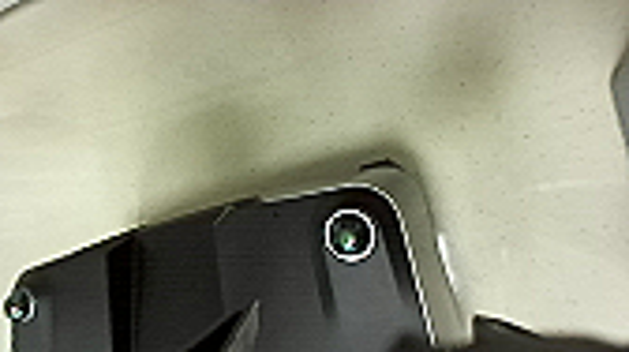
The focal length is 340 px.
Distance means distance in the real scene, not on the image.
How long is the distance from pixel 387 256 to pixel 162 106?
2.204ft

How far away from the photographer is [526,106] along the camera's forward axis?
553 mm

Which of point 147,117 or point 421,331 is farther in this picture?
point 147,117

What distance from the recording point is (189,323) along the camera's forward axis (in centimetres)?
45.5

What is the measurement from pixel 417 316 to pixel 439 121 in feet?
1.226

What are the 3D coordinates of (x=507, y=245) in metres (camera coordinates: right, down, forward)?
(0.317, 0.114, 0.556)

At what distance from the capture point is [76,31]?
895 millimetres

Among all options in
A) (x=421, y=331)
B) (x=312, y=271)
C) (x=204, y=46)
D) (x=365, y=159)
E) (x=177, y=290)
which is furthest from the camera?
(x=204, y=46)

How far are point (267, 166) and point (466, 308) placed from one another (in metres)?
0.447

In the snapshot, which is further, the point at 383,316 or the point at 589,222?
the point at 589,222

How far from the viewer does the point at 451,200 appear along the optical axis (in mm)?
583

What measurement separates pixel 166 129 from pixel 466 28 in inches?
25.85

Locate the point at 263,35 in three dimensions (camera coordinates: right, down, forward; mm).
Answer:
(-105, -296, 712)

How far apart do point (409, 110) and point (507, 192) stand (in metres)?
0.213

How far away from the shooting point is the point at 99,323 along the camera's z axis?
46.5cm

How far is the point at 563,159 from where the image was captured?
534 millimetres

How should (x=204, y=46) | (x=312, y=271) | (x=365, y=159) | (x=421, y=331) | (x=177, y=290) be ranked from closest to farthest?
(x=421, y=331)
(x=312, y=271)
(x=177, y=290)
(x=365, y=159)
(x=204, y=46)

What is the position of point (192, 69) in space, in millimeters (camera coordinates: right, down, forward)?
(-275, -243, 769)

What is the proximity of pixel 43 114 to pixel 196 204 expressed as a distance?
56.9 cm

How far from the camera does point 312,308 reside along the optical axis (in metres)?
0.361

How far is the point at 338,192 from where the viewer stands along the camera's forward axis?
358 millimetres

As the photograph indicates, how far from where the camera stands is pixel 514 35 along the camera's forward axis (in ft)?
1.841

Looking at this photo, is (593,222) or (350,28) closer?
(593,222)
